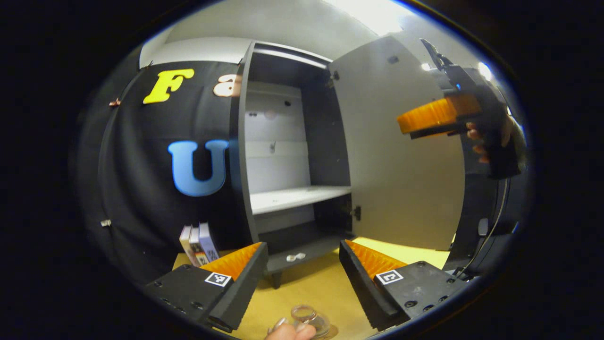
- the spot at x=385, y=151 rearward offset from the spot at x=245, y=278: 29.9 cm.
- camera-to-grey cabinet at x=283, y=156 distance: 65.9 cm.
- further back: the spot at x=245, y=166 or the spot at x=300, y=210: The spot at x=300, y=210.
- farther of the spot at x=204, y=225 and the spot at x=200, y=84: The spot at x=200, y=84.
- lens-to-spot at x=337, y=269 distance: 46.1 cm.
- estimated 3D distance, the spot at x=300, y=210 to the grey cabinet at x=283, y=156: 29.3 cm.
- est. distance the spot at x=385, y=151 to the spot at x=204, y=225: 61.4 cm.
